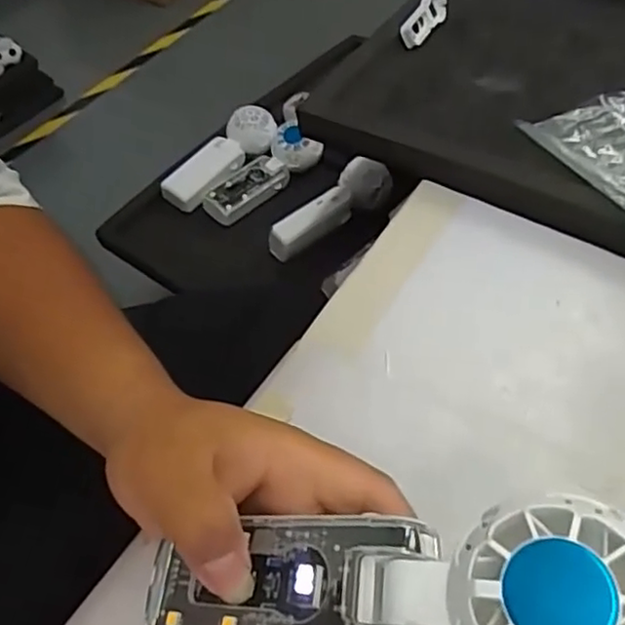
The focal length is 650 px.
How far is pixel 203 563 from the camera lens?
0.726 feet

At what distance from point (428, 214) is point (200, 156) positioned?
448 mm

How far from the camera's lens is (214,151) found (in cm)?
79.5

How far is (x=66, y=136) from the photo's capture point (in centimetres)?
160.4

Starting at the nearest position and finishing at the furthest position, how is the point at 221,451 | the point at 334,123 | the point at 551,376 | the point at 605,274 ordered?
the point at 221,451 < the point at 551,376 < the point at 605,274 < the point at 334,123

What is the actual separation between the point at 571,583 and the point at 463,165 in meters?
0.284

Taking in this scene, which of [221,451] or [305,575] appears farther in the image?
[221,451]

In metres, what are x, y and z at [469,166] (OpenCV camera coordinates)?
(0.098, -0.091, 0.406)

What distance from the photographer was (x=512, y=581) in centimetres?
18.2

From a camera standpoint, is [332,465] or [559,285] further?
[559,285]

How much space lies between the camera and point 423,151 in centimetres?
41.6

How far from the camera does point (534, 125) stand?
0.444 meters

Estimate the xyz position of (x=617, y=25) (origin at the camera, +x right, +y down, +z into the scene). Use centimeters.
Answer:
(23.7, -22.3, 50.5)

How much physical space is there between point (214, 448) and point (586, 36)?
448mm

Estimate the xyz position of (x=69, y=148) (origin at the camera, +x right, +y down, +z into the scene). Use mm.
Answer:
(-614, -414, 1605)

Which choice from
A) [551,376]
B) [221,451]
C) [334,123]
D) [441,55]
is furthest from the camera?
[441,55]

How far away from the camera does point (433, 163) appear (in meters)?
0.420

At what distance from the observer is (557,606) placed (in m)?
0.175

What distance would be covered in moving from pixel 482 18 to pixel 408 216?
0.768ft

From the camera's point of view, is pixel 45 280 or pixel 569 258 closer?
pixel 45 280

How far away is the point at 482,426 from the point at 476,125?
214 millimetres

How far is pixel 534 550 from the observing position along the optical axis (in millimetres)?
183

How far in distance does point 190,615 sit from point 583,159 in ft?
1.162
